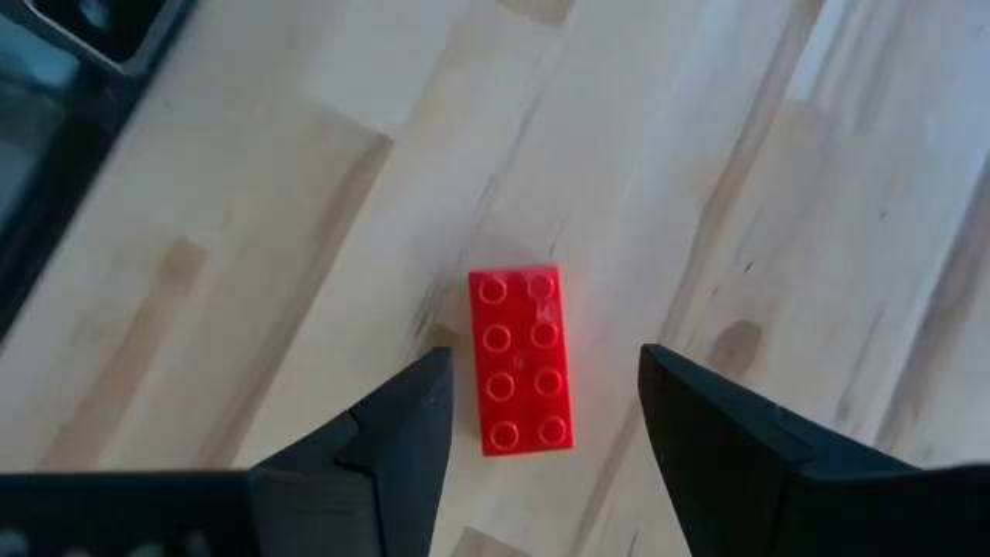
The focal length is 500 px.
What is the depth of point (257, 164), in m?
0.197
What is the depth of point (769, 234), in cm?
20.4
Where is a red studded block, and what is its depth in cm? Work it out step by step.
Position in the image: (517, 300)
Opposite edges: (513, 268), (528, 452)
Span in pixels = √((528 − 513)² + (452 − 268)²) = 185 px
Physical span ≈ 6.4 cm
Distance = focal length × physical span / span in pixels = 500 × 6.4 / 185 = 17.3 cm
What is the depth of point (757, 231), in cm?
20.4
